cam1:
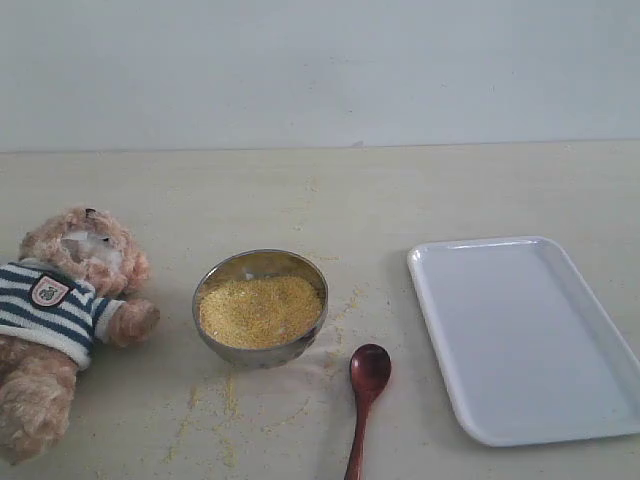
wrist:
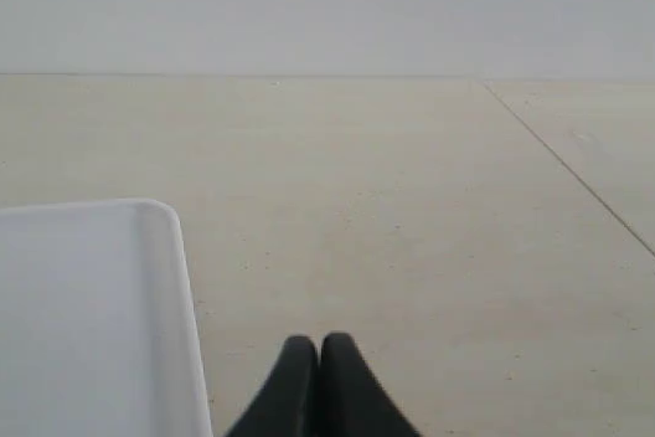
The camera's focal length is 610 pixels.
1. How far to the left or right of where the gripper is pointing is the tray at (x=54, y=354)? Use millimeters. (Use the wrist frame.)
Left: 144 mm
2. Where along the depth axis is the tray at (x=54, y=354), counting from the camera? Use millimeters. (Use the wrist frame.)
338 mm
